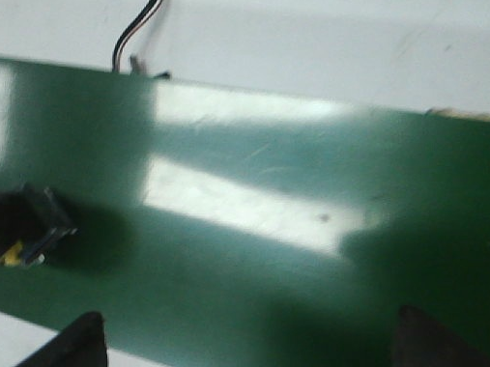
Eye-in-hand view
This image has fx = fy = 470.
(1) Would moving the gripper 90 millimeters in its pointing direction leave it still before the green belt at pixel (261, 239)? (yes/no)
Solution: Yes
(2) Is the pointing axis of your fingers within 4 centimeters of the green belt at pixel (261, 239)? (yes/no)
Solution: Yes
